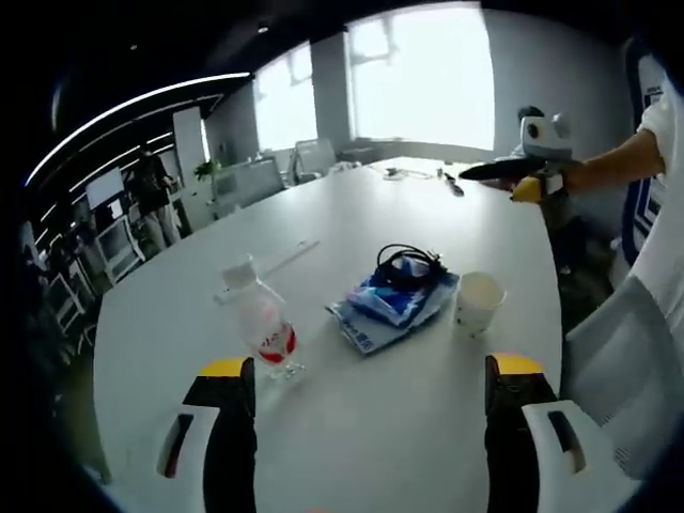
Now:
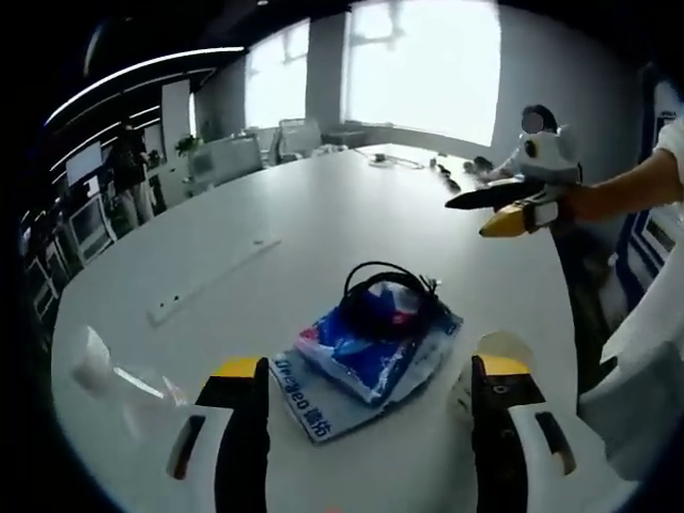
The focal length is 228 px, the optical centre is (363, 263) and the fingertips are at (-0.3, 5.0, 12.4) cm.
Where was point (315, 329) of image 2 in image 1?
[360, 286]
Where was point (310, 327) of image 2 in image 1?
[355, 285]
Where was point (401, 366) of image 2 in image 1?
[418, 305]
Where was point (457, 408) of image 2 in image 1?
[458, 329]
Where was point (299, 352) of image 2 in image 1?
[349, 301]
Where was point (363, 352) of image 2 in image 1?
[393, 297]
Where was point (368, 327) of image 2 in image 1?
[395, 283]
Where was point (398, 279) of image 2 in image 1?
[412, 254]
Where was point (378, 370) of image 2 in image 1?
[403, 307]
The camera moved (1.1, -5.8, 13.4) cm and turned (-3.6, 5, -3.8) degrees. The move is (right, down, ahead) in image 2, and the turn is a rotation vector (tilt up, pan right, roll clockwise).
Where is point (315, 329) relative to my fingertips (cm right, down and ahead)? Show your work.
Same point in image 1: (360, 286)
Lens distortion: small
With the camera's turn undone = (360, 286) rotated by (3.6, -5, 3.8) degrees = (339, 271)
Shift in y = 271 - 329 = -58 px
Pixels from centre = 271 - 263 = 8 px
Depth = (focal length × move down - pixels from centre × move ahead) / shift = (228 × (-5.8) - 8 × 13.4) / (-58) = (-1322.4 - 107.2) / (-58) = -1429.6 / (-58) = 24.6 cm
Right of the camera ≈ -5.4 cm
Down from the camera ≈ 7.5 cm
From the fingertips = (right, down, depth) - fingertips = (-5.4, 7.5, 24.6) - (-0.3, 5.0, 12.4) = (-5.1, 2.5, 12.2) cm
If I closed now, would that point be between the fingertips? no
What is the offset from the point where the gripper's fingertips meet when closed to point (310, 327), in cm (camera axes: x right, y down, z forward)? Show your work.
Same point in image 1: (355, 285)
Lens distortion: small
With the camera's turn undone = (355, 285) rotated by (3.6, -5, 3.8) degrees = (334, 269)
Shift in y = 269 - 327 = -58 px
Pixels from centre = 269 - 263 = 6 px
Depth = (focal length × move down - pixels from centre × move ahead) / shift = (228 × (-5.8) - 6 × 13.4) / (-58) = (-1322.4 - 80.4) / (-58) = -1402.8 / (-58) = 24.2 cm
Right of the camera ≈ -5.9 cm
Down from the camera ≈ 7.1 cm
From the fingertips = (right, down, depth) - fingertips = (-5.9, 7.1, 24.2) - (-0.3, 5.0, 12.4) = (-5.6, 2.1, 11.8) cm
If I closed now, would that point be between the fingertips? no
